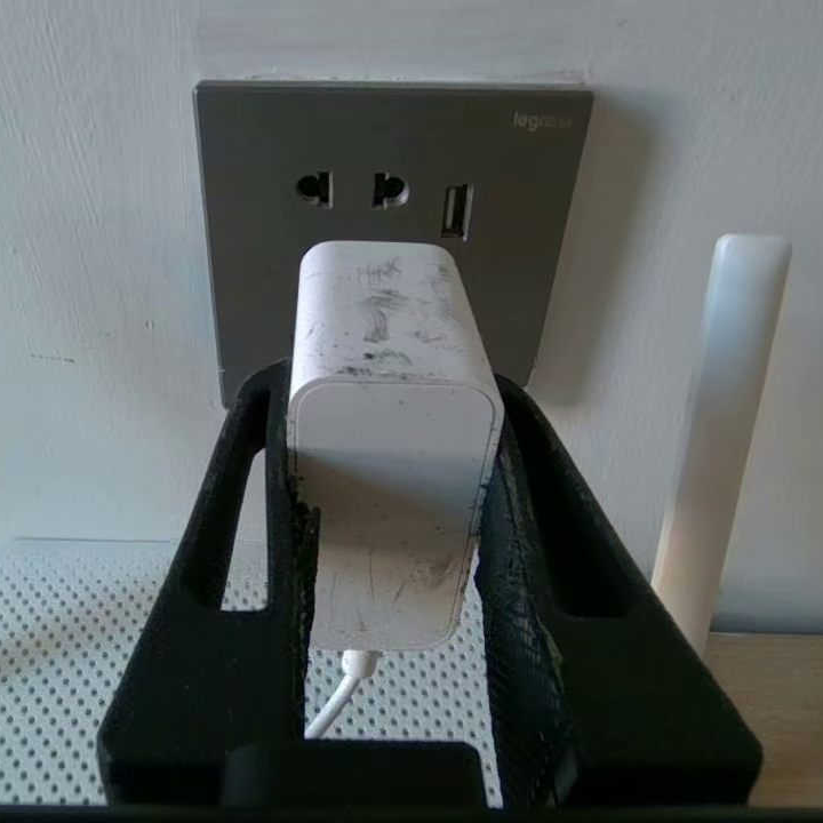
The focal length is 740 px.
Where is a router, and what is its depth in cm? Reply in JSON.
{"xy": [41, 652], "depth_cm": 24.0}
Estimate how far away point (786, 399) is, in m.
0.23
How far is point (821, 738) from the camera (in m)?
0.27
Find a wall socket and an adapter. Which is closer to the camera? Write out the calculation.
Wall socket: pixel (271, 274), depth ~ 19.7 cm
Adapter: pixel (385, 456), depth ~ 10.2 cm
Comparison: 10.2 < 19.7
Closer to the camera: adapter
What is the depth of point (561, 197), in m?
0.18
